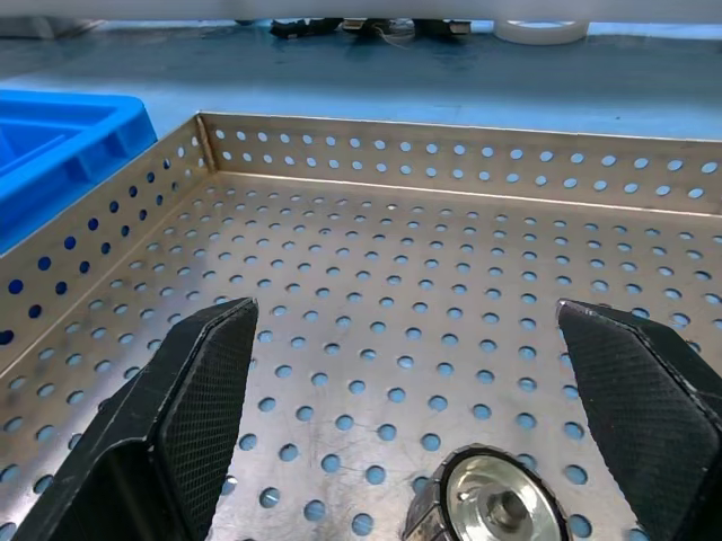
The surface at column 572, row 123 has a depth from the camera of 306 millimetres.
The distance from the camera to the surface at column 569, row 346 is 97 millimetres.
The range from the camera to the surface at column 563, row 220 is 230 millimetres.
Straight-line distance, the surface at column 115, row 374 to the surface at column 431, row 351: 128 millimetres.
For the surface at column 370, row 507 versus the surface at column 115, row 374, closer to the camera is the surface at column 370, row 507.
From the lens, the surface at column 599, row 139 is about 224 millimetres away.
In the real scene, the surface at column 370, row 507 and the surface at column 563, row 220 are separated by 173 millimetres, point to point.
